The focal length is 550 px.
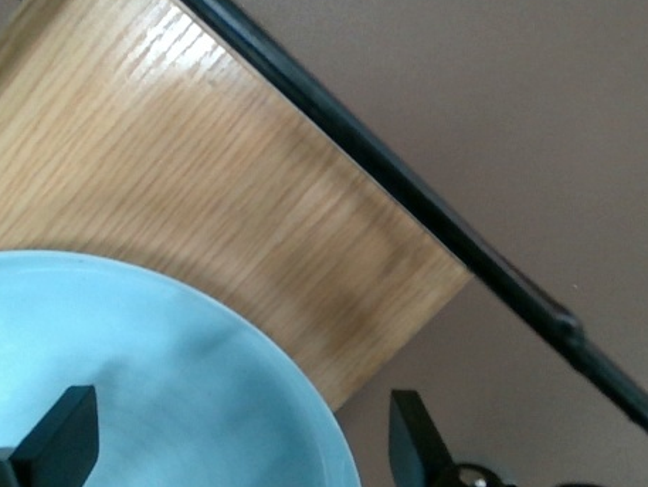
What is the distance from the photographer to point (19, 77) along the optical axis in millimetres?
148

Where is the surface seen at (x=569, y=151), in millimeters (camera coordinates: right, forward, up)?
(144, 331, 55)

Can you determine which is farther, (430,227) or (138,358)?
(138,358)

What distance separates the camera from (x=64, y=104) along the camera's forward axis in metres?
0.151

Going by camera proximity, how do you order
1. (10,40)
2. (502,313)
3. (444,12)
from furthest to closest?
1. (502,313)
2. (444,12)
3. (10,40)

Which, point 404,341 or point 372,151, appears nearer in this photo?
point 372,151

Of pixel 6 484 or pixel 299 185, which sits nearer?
pixel 6 484

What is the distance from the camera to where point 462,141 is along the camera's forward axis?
325 millimetres

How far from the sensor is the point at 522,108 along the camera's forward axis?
0.322 m

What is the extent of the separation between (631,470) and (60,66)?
1.403 ft

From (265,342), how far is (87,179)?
72 mm

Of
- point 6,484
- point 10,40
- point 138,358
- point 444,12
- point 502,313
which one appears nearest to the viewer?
point 6,484

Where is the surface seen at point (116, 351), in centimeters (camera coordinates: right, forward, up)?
(-6.5, 17.0, -3.4)

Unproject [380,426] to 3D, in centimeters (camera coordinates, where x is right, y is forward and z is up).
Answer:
(3.7, 37.5, -12.1)

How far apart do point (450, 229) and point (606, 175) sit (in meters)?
0.259

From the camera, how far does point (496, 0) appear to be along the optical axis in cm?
30.4

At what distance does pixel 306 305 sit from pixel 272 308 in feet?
0.035

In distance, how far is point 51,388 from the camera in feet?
0.565

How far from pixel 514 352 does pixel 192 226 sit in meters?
0.268

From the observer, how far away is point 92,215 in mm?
161

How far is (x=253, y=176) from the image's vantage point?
16.2cm

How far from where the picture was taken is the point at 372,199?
166 mm

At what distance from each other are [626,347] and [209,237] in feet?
1.029
